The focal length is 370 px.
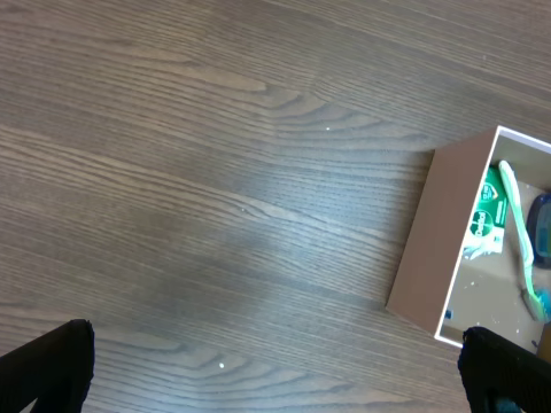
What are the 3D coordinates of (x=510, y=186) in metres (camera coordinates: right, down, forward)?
(0.240, -0.021, 0.375)

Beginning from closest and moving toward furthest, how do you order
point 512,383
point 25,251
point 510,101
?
point 512,383 < point 25,251 < point 510,101

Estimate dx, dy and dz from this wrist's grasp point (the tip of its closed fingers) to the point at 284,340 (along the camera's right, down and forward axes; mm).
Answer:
(9, 105, 293)

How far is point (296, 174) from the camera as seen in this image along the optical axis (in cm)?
39.7

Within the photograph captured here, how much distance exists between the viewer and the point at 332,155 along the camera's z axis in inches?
15.79

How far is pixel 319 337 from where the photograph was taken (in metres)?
0.39

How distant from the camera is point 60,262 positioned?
1.218 ft

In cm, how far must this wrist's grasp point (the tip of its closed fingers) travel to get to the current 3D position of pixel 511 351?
5.3

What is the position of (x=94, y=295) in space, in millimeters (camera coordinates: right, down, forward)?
(-180, 89, 373)

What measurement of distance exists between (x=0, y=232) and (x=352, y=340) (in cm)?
37.3

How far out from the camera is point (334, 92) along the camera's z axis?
1.326 feet

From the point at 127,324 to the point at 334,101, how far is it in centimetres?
31.6

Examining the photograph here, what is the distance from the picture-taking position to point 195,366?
1.242ft

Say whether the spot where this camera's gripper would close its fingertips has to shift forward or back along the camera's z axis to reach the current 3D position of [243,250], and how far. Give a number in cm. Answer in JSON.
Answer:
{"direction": "forward", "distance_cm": 29.3}

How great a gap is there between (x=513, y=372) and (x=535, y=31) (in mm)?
499

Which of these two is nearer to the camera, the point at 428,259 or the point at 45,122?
the point at 428,259

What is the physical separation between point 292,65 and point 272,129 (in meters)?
0.07

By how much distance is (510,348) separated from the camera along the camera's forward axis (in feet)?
0.26

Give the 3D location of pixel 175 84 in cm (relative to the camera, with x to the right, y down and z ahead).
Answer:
(-10.4, -12.7, 38.9)

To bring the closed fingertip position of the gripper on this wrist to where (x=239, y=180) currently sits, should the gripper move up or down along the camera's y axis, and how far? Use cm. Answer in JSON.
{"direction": "up", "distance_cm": 6.1}

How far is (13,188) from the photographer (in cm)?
37.1

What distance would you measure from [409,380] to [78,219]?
38.4 centimetres

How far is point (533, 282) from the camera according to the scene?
41.4 centimetres

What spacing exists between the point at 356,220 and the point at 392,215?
1.59 inches

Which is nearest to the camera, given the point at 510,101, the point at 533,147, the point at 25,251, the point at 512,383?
the point at 512,383

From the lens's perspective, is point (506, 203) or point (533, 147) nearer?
point (533, 147)

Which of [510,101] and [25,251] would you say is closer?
[25,251]
